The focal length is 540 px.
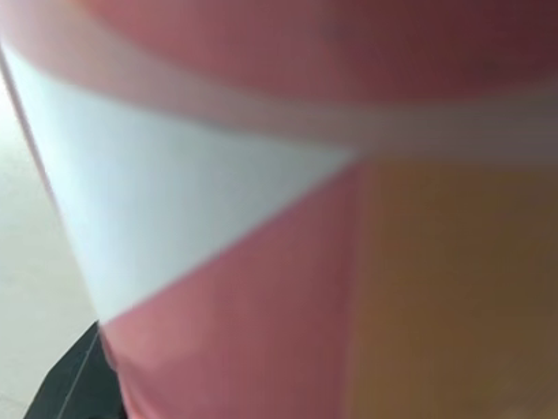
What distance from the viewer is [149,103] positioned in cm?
6.5

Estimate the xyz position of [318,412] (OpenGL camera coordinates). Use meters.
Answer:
(0.004, -0.022, -0.056)

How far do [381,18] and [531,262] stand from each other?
2.9 cm

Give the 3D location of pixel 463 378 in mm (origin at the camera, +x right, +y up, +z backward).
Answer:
(20, -18, -55)

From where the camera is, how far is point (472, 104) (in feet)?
0.17

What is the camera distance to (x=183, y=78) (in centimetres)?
6.2

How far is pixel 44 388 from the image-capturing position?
68 millimetres

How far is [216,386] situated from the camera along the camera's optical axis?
0.06 metres

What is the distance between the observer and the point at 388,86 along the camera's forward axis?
0.175 feet

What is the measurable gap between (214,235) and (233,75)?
0.69 inches

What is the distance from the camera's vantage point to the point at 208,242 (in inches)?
2.42

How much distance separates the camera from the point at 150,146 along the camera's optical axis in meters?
0.07

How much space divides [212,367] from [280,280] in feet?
0.04

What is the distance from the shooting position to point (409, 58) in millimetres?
52

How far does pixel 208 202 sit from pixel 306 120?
1.5 cm

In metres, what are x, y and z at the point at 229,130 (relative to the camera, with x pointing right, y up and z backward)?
(-0.005, 0.009, -0.060)
